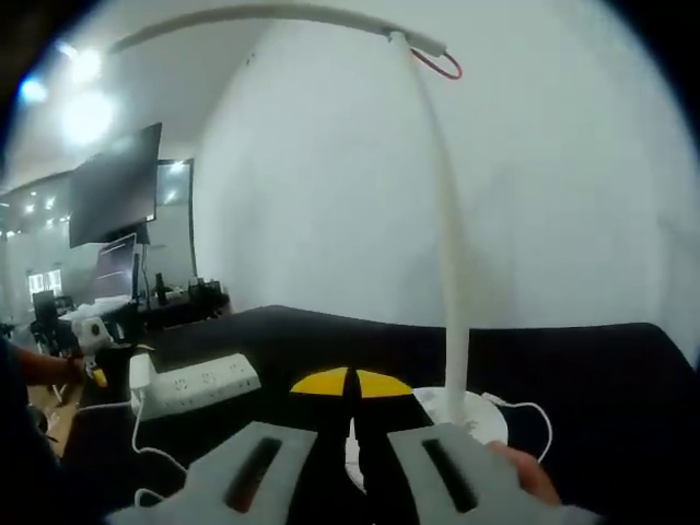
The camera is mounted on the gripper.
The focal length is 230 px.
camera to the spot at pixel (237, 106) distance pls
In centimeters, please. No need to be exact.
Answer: The camera is 109 cm from the spot at pixel (237, 106).
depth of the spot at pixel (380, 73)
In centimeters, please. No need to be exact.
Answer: Approximately 44 cm.
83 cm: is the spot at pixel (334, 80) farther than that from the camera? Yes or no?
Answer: No.
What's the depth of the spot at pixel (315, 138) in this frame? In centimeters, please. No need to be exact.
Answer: About 63 cm from the camera.
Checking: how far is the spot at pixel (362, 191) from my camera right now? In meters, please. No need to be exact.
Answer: Around 0.54 m.
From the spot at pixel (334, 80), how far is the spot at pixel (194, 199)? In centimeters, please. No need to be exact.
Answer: Just about 239 cm.
